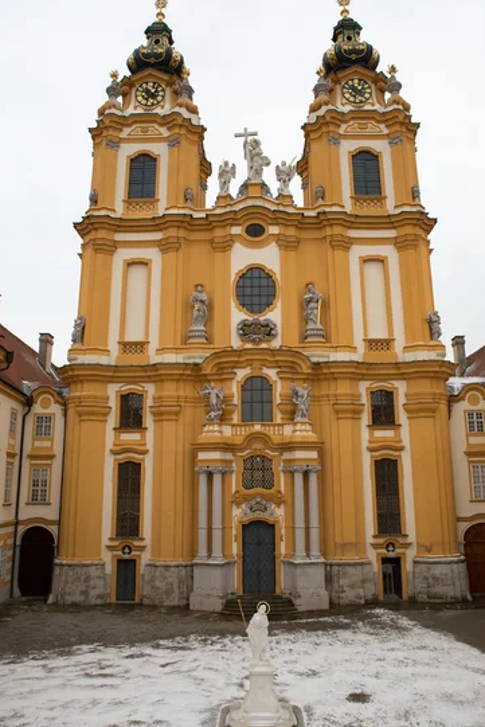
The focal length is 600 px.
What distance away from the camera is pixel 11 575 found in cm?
2619

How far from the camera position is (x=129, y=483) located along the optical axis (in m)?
26.0

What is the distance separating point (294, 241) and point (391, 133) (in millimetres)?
7733

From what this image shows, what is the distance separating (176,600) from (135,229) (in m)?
16.6

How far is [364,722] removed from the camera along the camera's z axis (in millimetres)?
12184

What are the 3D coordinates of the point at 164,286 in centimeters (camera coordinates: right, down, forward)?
(-357, -351, 2768)

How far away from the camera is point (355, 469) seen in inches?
1007

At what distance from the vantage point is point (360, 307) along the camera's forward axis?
27570 mm

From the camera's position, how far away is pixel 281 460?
25.1m

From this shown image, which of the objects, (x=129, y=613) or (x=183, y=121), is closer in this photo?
(x=129, y=613)

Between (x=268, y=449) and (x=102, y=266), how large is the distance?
449 inches

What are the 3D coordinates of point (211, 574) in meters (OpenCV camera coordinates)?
(-1.19, 8.15, 23.49)

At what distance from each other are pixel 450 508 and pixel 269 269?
13.1 metres

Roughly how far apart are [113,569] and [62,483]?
438 cm

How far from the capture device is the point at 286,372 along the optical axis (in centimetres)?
2596

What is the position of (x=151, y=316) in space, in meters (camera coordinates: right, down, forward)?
(-4.17, -2.15, 27.63)

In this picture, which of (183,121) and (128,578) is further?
(183,121)

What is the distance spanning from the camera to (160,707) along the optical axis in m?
13.1

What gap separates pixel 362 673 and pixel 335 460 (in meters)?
11.0

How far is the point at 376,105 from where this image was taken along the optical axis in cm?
3070
